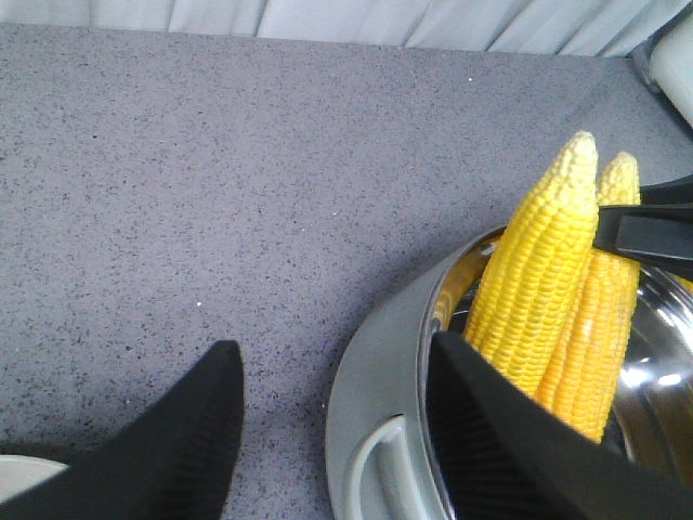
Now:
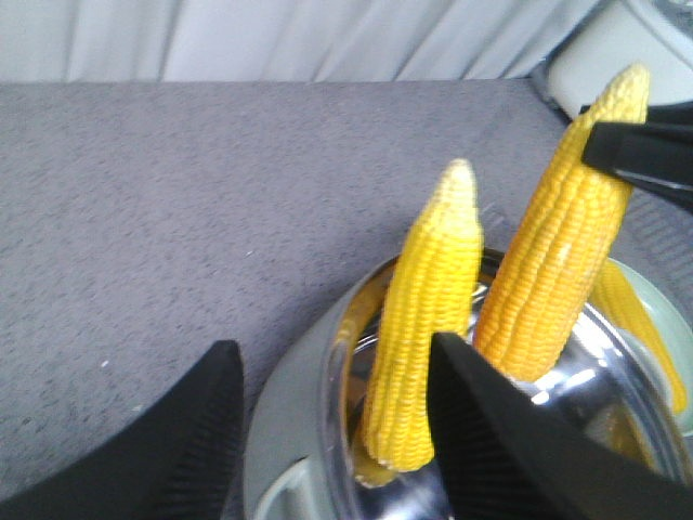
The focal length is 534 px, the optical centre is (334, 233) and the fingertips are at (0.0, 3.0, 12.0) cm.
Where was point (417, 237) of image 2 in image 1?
[529, 210]
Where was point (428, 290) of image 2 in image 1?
[534, 266]
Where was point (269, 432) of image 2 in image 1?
[357, 388]
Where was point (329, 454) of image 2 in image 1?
[426, 416]
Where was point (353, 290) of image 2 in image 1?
[452, 259]
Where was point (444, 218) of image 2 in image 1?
[561, 192]
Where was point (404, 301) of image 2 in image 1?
[506, 274]
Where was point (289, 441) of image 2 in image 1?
[382, 398]
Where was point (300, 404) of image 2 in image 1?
[394, 364]
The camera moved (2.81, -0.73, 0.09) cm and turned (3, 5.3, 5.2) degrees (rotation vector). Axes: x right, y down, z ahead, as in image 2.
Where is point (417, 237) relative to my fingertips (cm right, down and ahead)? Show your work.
Same point in image 1: (529, 210)
Lens distortion: small
With the camera's turn undone = (529, 210) rotated by (-3, -5.3, -5.2) degrees = (473, 223)
Shift in x = 473 - 417 = 56 px
Pixels from centre = 473 - 334 = 139 px
Depth = (focal length · move right - pixels from centre · move ahead) / shift = (534 · 2.81 - 139 · 0.09) / 56 = (1500.54 - 12.51) / 56 = 1488.03 / 56 = 26.6 cm
Right of the camera = (x - centre x) · depth / focal length = (417 - 334) · 26.6 / 534 = 4.1 cm
Down from the camera = (y - centre y) · depth / focal length = (237 - 233) · 26.6 / 534 = 0.2 cm
From the fingertips = (right, down, depth) - fingertips = (4.1, 0.2, 26.6) - (0.0, 3.0, 12.0) = (4.1, -2.8, 14.6) cm
Would the fingertips close on that exact spot? no
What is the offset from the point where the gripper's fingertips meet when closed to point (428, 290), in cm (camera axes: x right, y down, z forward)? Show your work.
Same point in image 1: (534, 266)
Lens distortion: small
With the camera's turn undone = (534, 266) rotated by (-3, -5.3, -5.2) degrees = (483, 277)
Shift in x = 483 - 428 = 55 px
Pixels from centre = 483 - 334 = 149 px
Depth = (focal length · move right - pixels from centre · move ahead) / shift = (534 · 2.81 - 149 · 0.09) / 55 = (1500.54 - 13.41) / 55 = 1487.13 / 55 = 27.0 cm
Right of the camera = (x - centre x) · depth / focal length = (428 - 334) · 27.0 / 534 = 4.8 cm
Down from the camera = (y - centre y) · depth / focal length = (290 - 233) · 27.0 / 534 = 2.9 cm
From the fingertips = (right, down, depth) - fingertips = (4.8, 2.9, 27.0) - (0.0, 3.0, 12.0) = (4.8, -0.1, 15.0) cm
Would the fingertips close on that exact spot? no
